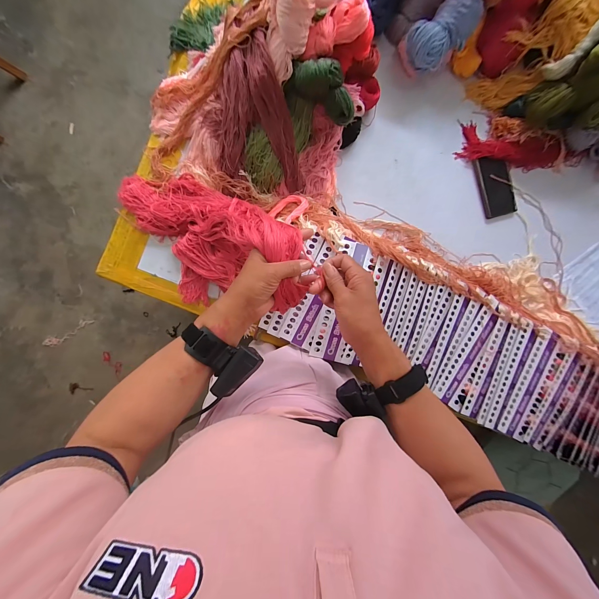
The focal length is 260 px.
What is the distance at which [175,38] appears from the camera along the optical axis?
584 mm

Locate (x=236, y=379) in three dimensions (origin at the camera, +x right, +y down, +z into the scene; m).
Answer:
(-0.079, 0.101, 0.327)

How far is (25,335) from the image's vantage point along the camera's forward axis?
4.039ft

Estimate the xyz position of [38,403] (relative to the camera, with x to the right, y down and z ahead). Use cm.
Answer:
(-123.6, 49.1, 123.4)

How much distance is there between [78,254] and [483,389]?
163.5cm

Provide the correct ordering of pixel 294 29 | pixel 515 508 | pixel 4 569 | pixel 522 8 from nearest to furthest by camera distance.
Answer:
pixel 4 569 < pixel 515 508 < pixel 294 29 < pixel 522 8

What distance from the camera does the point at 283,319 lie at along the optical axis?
54.3cm

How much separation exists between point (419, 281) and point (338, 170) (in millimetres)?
331

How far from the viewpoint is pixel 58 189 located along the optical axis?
1.207 metres

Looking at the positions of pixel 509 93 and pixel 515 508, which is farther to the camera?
pixel 509 93

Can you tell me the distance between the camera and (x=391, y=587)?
0.447 feet

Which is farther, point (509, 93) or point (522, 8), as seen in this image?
point (509, 93)

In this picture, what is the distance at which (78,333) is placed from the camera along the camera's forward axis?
123.0 centimetres

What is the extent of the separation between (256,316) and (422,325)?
35.0 centimetres

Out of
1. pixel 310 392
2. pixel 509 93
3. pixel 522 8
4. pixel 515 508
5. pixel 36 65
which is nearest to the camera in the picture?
pixel 515 508

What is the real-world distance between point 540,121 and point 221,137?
2.314 feet

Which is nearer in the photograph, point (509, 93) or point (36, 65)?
point (509, 93)

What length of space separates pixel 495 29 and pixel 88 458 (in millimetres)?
992

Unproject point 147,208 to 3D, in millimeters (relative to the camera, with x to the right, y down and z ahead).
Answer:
(-333, -199, 570)

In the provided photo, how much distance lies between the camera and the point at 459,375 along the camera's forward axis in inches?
21.33

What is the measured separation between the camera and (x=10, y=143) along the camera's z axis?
3.883 feet

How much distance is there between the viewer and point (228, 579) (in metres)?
0.123

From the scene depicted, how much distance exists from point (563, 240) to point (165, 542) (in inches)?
37.51
